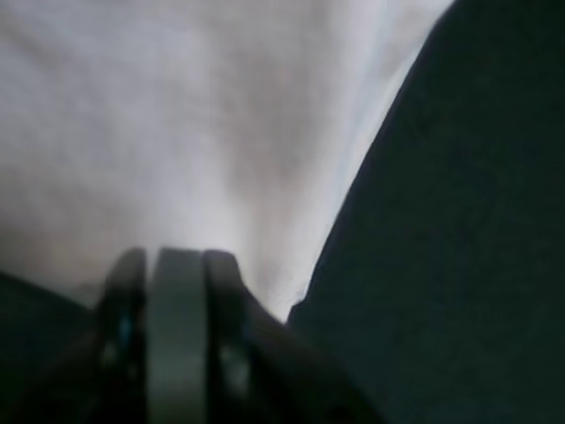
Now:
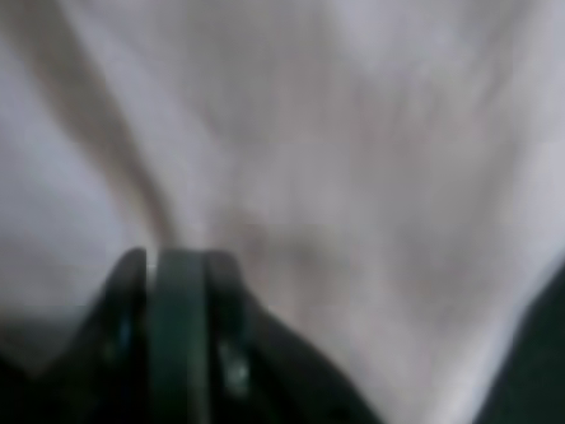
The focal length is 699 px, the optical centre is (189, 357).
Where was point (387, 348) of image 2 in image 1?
[252, 225]
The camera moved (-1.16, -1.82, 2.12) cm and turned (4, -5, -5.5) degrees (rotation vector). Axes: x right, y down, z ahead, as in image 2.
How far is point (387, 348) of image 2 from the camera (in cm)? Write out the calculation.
In image 1: (252, 225)
Lens distortion: small
With the camera's turn undone = (252, 225) rotated by (-4, 5, 5.5) degrees = (323, 283)
Disparity in y = 283 - 348 = -65 px
Pixels from centre = 283 - 357 = -74 px
Depth = (focal length * move down - pixels from centre * move ahead) / disparity = (699 * (-1.82) - (-74) * 2.12) / (-65) = (-1272.18 - (-156.88)) / (-65) = -1115.3 / (-65) = 17.2 cm
